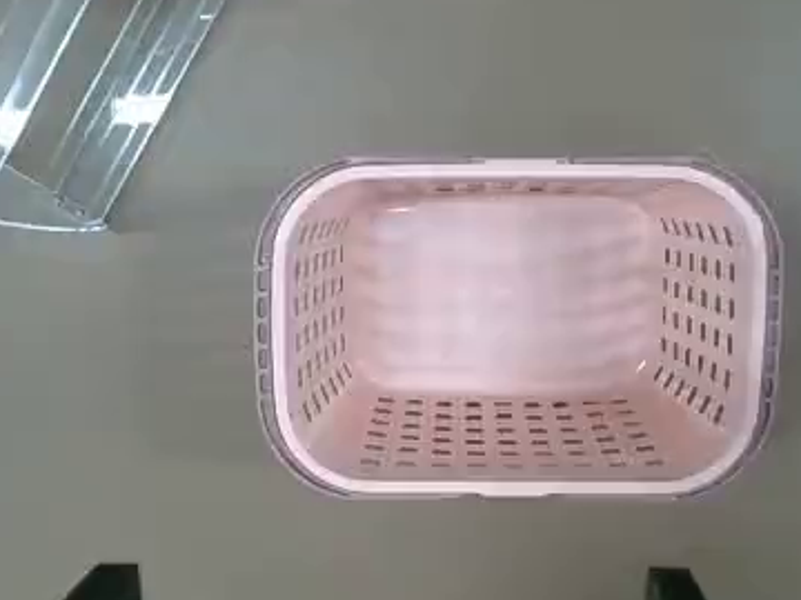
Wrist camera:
Roughly how long would you say the pink basket is? -> 11.7 in
I want to know how far the pink basket is from the camera. -> 26.3 in
Width of the pink basket please. -> 7.8 in
